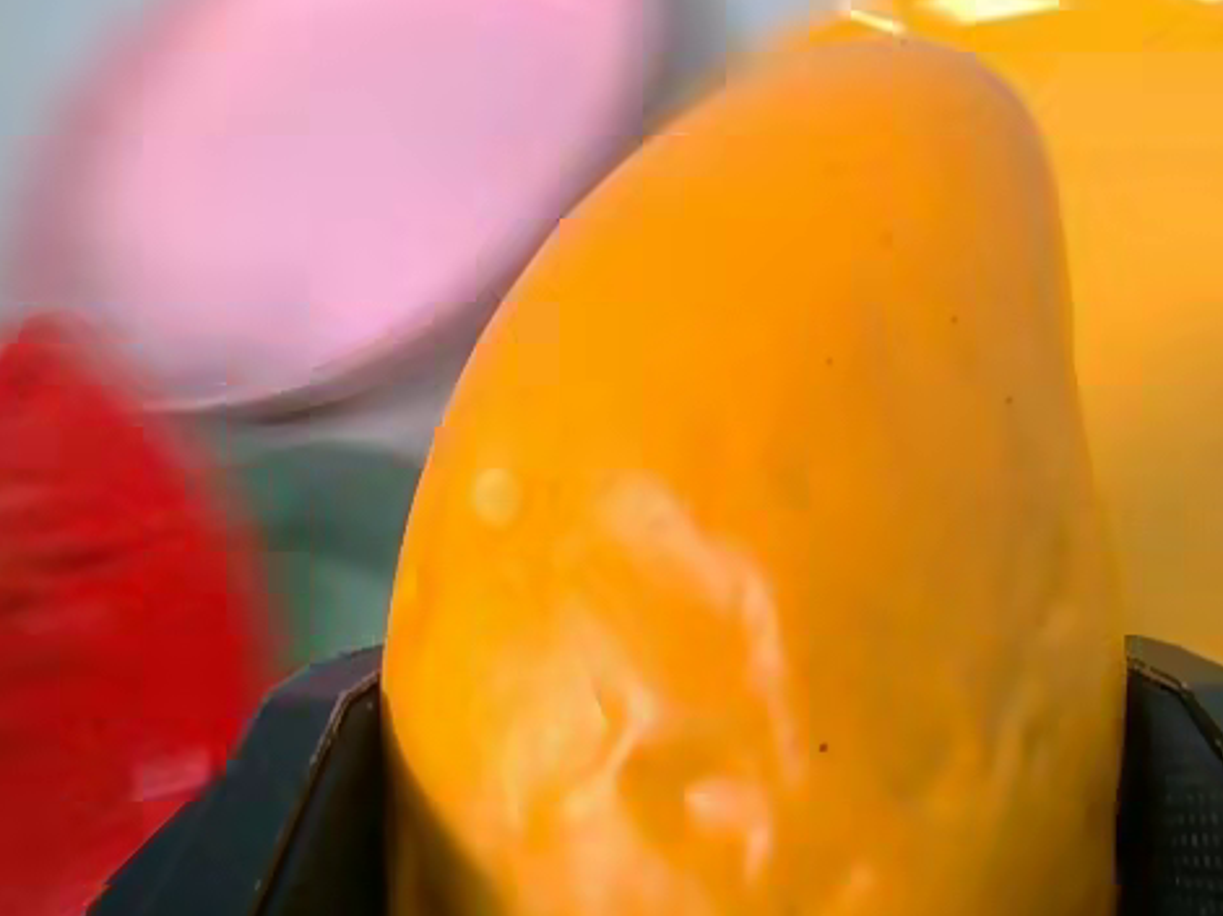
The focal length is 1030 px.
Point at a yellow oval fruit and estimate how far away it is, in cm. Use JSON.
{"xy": [755, 672], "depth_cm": 6.2}
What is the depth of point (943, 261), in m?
0.07
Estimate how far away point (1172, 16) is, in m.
0.21
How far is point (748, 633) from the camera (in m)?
0.06
